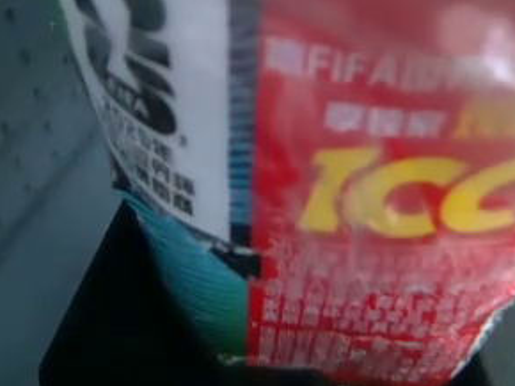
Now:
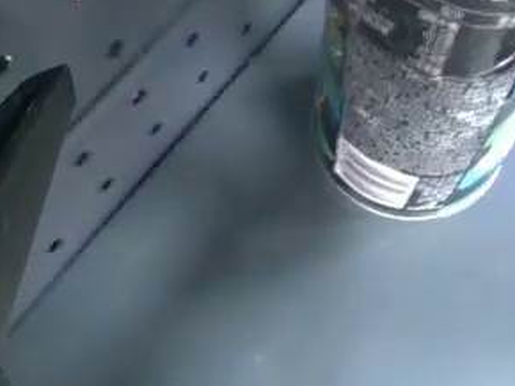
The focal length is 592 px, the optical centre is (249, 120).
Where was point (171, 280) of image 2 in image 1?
out of view
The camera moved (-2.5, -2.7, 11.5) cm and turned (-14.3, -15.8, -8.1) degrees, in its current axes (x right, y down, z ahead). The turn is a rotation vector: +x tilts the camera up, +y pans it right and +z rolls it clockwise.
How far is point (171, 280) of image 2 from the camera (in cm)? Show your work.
Same point in image 1: out of view, so can't triangulate
Estimated depth ~ 18.7 cm
